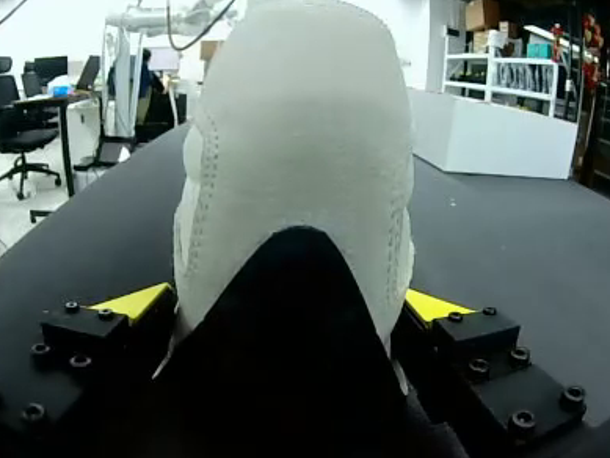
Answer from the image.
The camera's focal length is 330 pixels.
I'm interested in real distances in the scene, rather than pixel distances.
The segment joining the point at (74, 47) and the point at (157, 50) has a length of 150 cm.
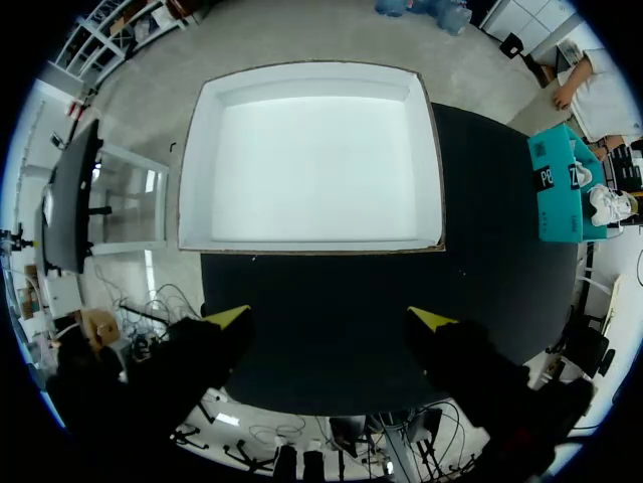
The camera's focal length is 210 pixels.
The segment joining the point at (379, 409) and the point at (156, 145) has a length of 202 cm.
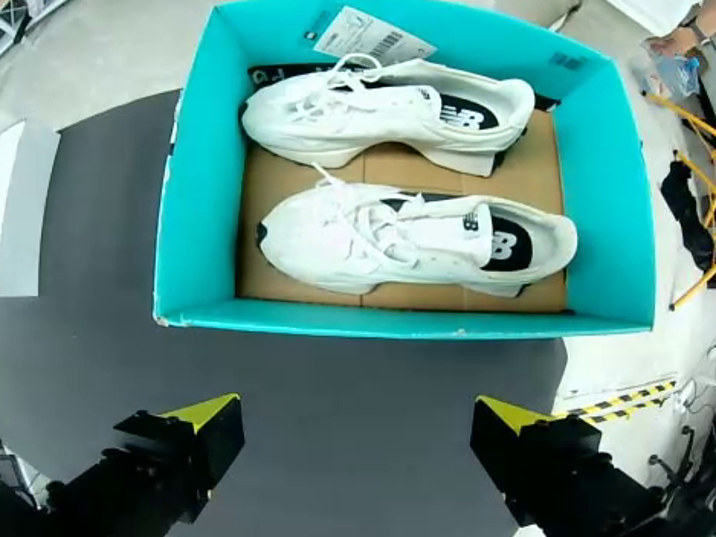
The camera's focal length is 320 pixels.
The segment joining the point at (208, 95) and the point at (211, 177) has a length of 8 cm.
